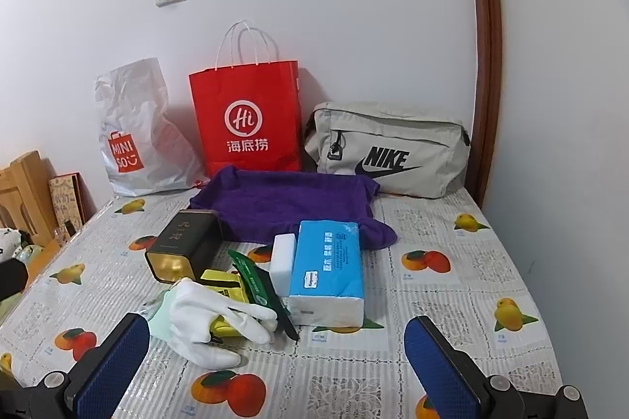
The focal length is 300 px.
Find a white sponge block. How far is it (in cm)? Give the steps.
Position in the image: (283, 262)
Endpoints: (277, 294), (285, 234)
Size in the image = √((285 - 277)² + (294 - 234)²) = 61 px
Actual size ≈ 8.7 cm
Distance = focal length · actual size / size in the image = 300 · 8.7 / 61 = 42.8 cm
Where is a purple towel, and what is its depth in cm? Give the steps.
Position in the image: (291, 199)
Endpoints: (189, 201), (372, 213)
Size in the image = √((372 - 189)² + (213 - 201)²) = 183 px
Actual size ≈ 35.3 cm
Distance = focal length · actual size / size in the image = 300 · 35.3 / 183 = 57.9 cm
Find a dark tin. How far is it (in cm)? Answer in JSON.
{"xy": [186, 252], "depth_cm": 40.7}
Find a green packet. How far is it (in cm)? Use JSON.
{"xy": [264, 289], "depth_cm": 40.4}
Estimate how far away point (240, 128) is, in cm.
64.8
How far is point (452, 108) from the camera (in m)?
0.66
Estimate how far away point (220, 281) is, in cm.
39.0
